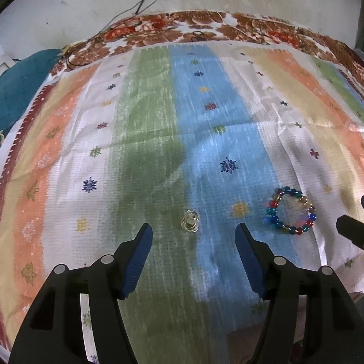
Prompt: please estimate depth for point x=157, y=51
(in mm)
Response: Close to 391 mm.

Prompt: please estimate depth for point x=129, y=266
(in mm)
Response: Close to 76 mm.

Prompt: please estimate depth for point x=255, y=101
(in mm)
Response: Close to 259 mm.

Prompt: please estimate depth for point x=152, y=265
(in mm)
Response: Close to 160 mm.

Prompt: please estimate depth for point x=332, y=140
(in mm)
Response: Close to 210 mm.

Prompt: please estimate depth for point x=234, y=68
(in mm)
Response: Close to 317 mm.

